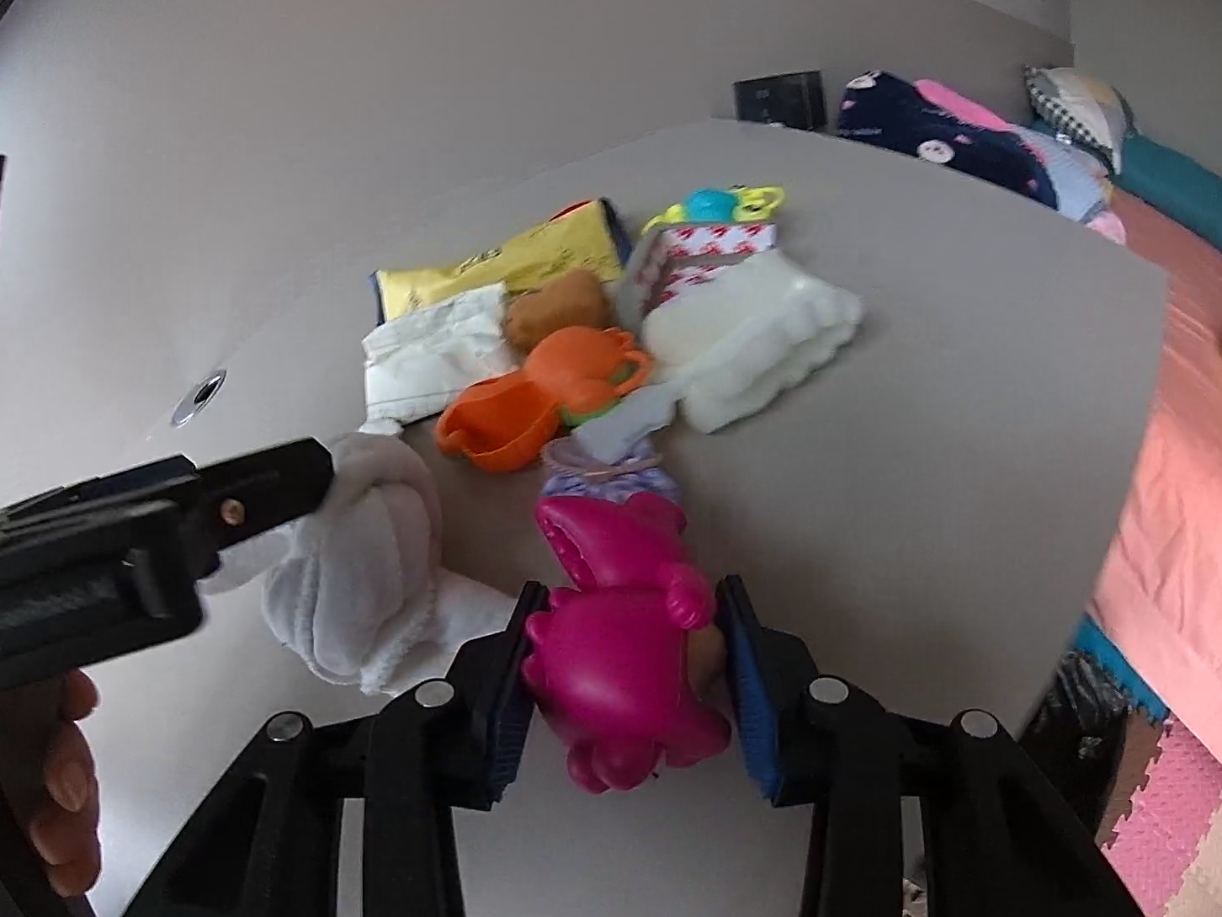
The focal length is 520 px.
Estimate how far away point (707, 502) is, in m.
0.156
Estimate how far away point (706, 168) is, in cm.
36.0
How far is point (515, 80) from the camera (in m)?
0.356
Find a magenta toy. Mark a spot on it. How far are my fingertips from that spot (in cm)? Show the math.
Where the fingertips would meet: pixel (637, 609), depth: about 12.9 cm
Magenta toy: pixel (603, 671), depth: about 8.4 cm
Forward = object depth - fingertip depth = 8.4 - 12.9 = -4.5 cm
Right of the fingertips: about -0.6 cm
Down from the fingertips: about -0.1 cm
Total distance = sqrt(forward^2 + right^2 + down^2) = sqrt((-4.5)^2 + (-0.6)^2 + (-0.1)^2) = 4.5 cm
